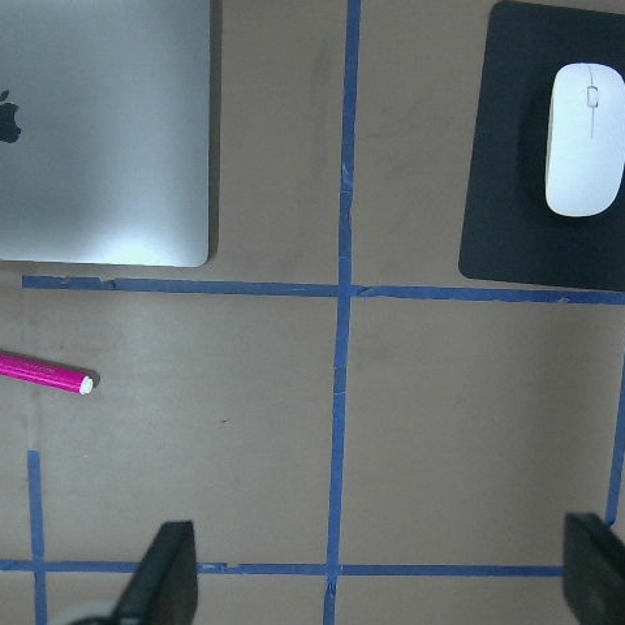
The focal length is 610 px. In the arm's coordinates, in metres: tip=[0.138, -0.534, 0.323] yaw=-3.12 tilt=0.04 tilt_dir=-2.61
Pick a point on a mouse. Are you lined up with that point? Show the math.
Mouse: pixel (590, 103)
Going straight down, the gripper lands at: (331, 348)
Gap right in the image: about 0.194 m
Gap up in the image: about 0.180 m
Image right, in the arm's axes = (cos(yaw), sin(yaw)) = (cos(-3.12), sin(-3.12)) = (-1.000, -0.022)
Image up, in the arm's axes = (-sin(yaw), cos(yaw)) = (0.022, -1.000)
Move = gap right * image right + gap up * image up = 0.194 * (-1.000, -0.022) + 0.180 * (0.022, -1.000) = (-0.190, -0.184) m
Goal = tip + move = (0.138, -0.534) + (-0.190, -0.184) = (-0.052, -0.718) m
Distance to move = sqrt((-0.190)^2 + (-0.184)^2) = 0.264 m
Lined up (within 0.02 m)? 0.264 >= 0.02, so no
